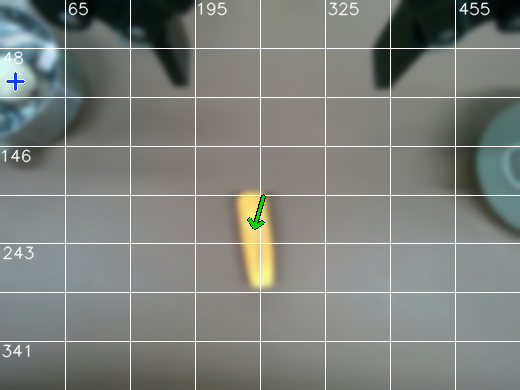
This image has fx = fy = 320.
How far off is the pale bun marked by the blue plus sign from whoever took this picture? The camera is 54.6 cm from the pale bun marked by the blue plus sign.
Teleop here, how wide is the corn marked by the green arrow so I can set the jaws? It's about 4.9 cm across.
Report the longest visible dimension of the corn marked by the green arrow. Probably 15.1 cm.
